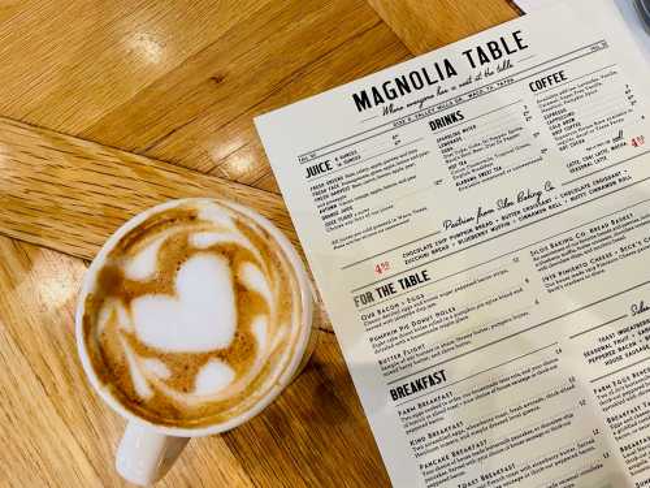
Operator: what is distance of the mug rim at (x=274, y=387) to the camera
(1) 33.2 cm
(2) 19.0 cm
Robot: 1
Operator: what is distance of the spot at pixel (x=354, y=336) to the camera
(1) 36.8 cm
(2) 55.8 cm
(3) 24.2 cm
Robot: 1
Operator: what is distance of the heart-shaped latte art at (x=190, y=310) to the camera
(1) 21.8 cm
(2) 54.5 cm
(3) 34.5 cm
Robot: 3
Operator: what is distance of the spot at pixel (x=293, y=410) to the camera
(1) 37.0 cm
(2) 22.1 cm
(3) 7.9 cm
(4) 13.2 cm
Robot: 1
